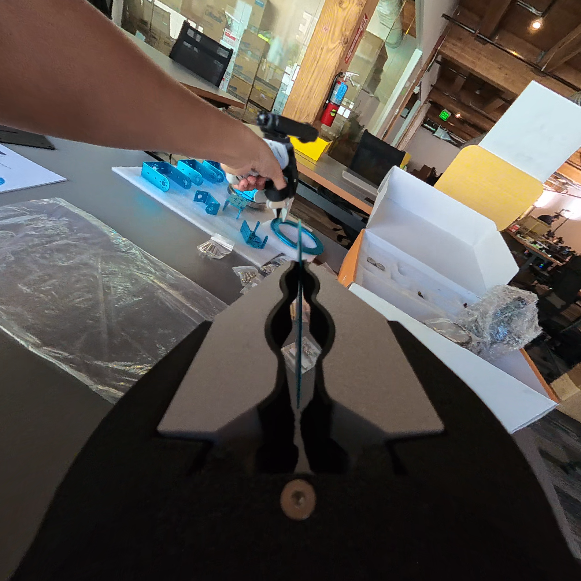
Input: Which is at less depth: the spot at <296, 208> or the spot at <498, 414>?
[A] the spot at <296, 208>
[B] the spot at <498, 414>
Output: [B] the spot at <498, 414>
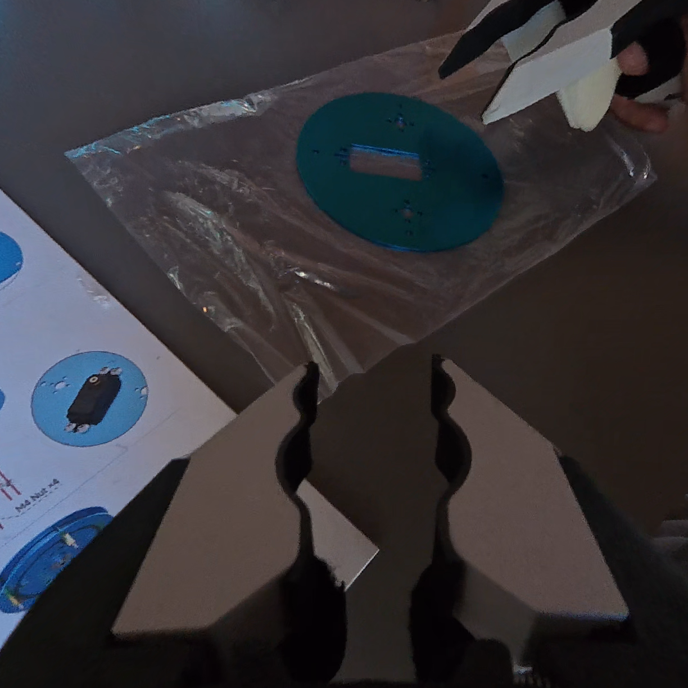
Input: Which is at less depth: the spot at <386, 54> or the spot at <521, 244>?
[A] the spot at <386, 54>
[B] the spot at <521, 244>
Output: [B] the spot at <521, 244>
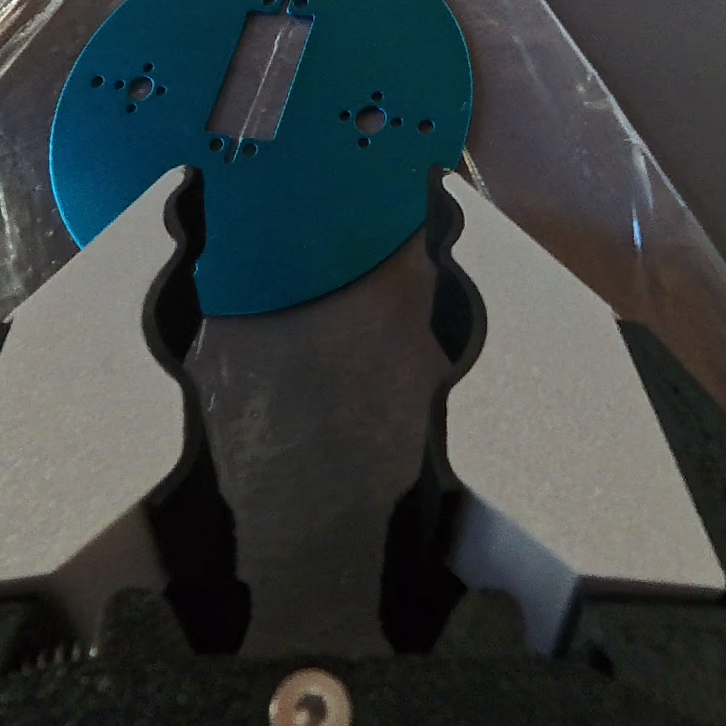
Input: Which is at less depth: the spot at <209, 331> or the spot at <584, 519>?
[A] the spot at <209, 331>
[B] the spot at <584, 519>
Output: [B] the spot at <584, 519>
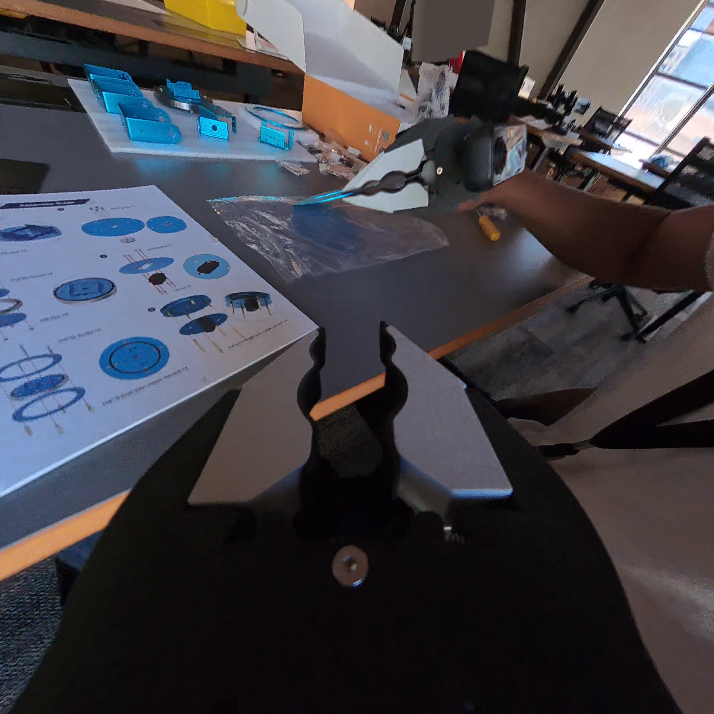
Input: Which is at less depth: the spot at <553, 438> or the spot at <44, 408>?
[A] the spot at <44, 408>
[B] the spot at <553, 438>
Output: [A] the spot at <44, 408>
